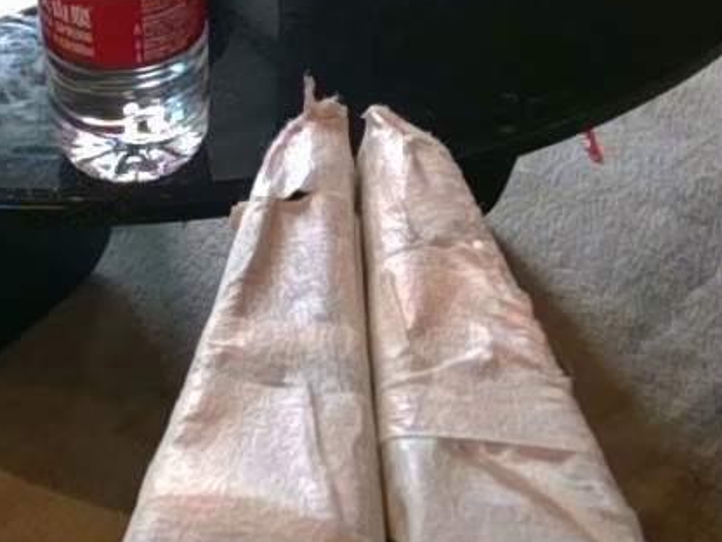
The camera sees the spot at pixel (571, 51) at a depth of 542 millimeters.
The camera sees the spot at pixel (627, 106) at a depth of 523 millimeters.
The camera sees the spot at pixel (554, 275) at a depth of 1051 millimeters.
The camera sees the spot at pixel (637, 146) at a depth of 1195 millimeters.
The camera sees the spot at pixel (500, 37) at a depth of 546 millimeters.
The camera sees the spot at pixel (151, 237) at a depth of 1043 millimeters.
